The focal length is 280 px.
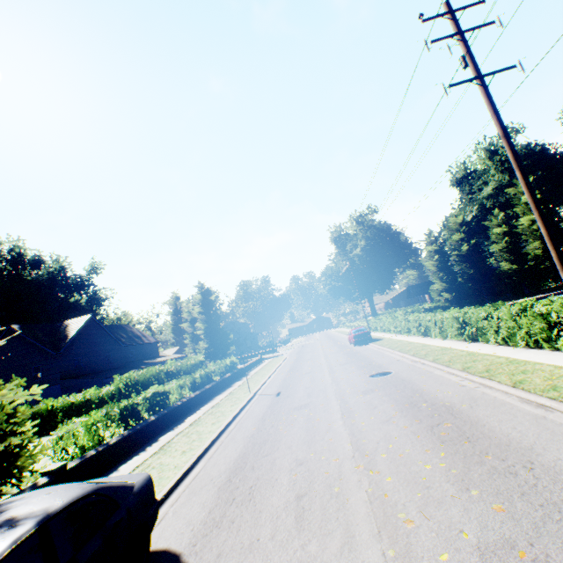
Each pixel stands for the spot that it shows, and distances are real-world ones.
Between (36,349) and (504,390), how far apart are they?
40.8 m

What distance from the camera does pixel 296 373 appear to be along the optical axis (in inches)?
785

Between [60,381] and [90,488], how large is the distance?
3453cm

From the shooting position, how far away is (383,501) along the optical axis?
4.46 metres

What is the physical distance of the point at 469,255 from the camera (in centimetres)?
3956

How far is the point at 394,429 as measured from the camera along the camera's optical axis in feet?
22.8

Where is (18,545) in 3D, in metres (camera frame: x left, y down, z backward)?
(2.70, 2.71, -2.88)

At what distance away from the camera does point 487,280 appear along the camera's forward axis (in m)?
39.4

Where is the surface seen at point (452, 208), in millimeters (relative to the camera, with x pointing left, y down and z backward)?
(-36203, -15356, -59562)

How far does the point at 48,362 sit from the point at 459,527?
1540 inches

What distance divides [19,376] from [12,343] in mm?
3764

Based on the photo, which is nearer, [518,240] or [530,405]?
[530,405]

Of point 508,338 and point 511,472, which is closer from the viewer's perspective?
point 511,472

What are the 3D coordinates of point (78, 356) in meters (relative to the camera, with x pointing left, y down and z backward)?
(24.00, 8.90, -33.31)

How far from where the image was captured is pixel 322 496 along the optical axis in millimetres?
4996

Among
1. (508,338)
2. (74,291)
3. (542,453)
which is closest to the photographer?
(542,453)

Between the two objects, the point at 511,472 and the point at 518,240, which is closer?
the point at 511,472

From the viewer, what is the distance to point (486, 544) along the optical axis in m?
3.29

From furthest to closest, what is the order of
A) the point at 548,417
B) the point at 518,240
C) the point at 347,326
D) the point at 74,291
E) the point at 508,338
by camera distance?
1. the point at 347,326
2. the point at 74,291
3. the point at 518,240
4. the point at 508,338
5. the point at 548,417

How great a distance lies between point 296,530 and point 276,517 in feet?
1.82

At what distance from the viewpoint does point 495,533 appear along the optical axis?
11.2 feet

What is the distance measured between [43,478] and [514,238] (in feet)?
174

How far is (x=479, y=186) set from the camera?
50.4 metres
